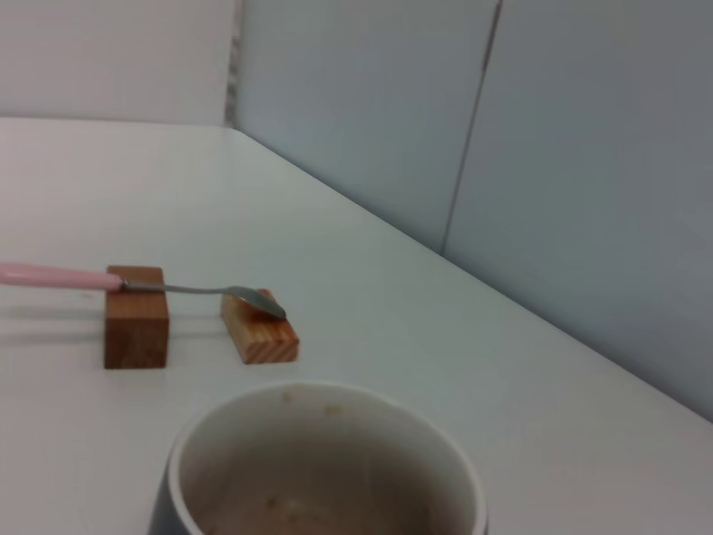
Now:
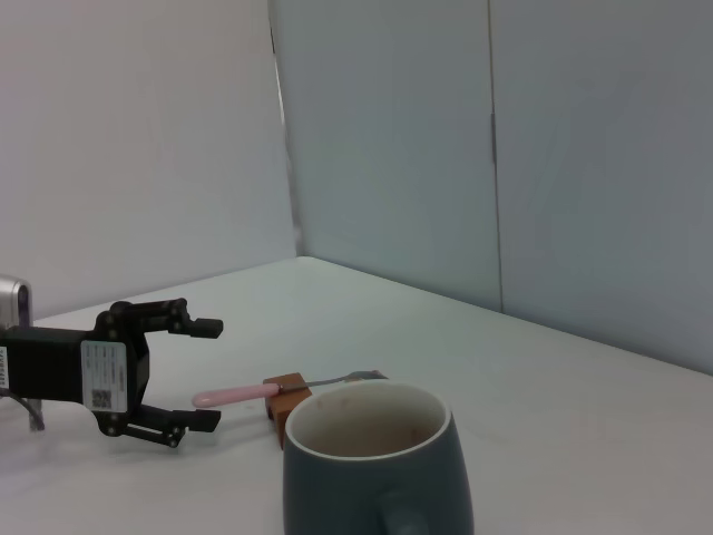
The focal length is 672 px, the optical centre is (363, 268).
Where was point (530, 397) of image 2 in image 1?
[451, 370]
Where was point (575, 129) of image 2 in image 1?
[600, 48]
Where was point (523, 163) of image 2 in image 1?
[520, 77]
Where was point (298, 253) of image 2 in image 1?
[226, 123]
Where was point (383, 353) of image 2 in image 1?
[287, 269]
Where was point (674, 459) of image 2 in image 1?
[614, 503]
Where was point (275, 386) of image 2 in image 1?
[117, 279]
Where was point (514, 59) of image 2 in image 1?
out of view
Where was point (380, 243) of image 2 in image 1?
[323, 137]
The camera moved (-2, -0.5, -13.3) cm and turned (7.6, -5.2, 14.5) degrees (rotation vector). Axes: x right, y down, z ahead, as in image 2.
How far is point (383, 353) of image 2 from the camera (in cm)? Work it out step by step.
Same point in image 1: (287, 269)
Lens distortion: small
Without the rotation = (287, 269) rotated by (-7.6, 5.2, -14.5) degrees = (361, 369)
Parallax in x = 361 − 383 = -22 px
Pixels from centre = 361 − 363 = -2 px
Depth = (focal length × move right − pixels from centre × move ahead) / parallax = (672 × (-2) − (-2) × (-13.3)) / (-22) = (-1344 − 26.6) / (-22) = -1370.6 / (-22) = 62.3 cm
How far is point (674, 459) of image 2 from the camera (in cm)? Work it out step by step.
Same point in image 1: (614, 503)
Lens distortion: small
Without the rotation = (614, 503) rotated by (-7.6, 5.2, -14.5) degrees = (770, 533)
Parallax in x = 770 − 674 = 96 px
Pixels from centre = 770 − 363 = 407 px
Depth = (focal length × move right − pixels from centre × move ahead) / parallax = (672 × (-2) − 407 × (-13.3)) / 96 = (-1344 − (-5413.1)) / 96 = 4069.1 / 96 = 42.4 cm
